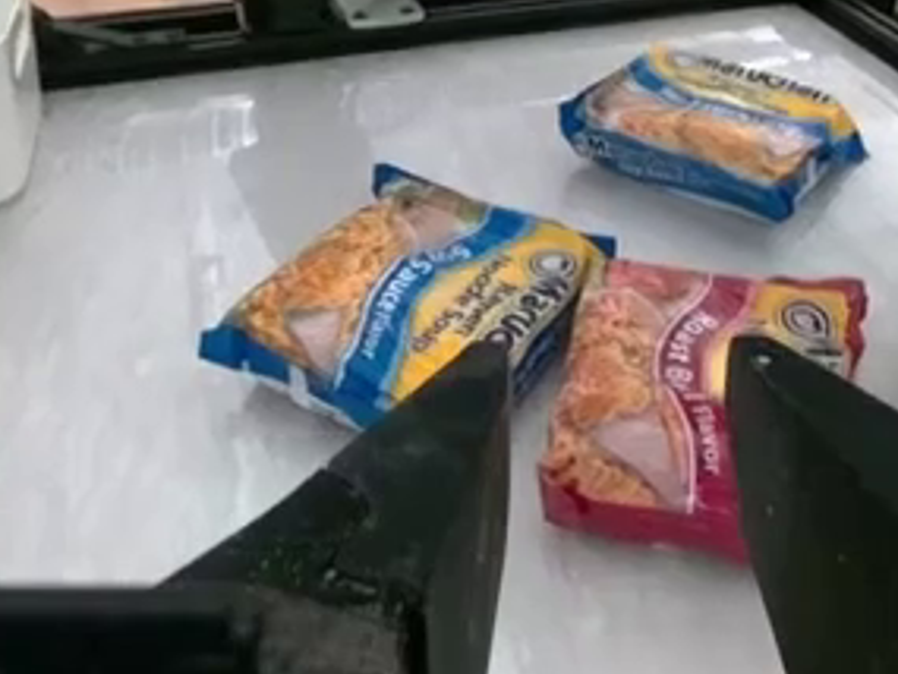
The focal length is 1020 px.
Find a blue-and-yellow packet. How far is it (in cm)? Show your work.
Location: (694, 121)
Edges: (590, 90), (833, 166)
Apparent size = sqrt((833 - 590)^2 + (166 - 90)^2) = 255 px
Real size: about 13.0 cm
Depth = focal length * real size / apparent size = 1020 * 13.0 / 255 = 52.0 cm
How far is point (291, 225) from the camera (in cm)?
48.1
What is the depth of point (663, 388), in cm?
33.7
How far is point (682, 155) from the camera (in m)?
0.49
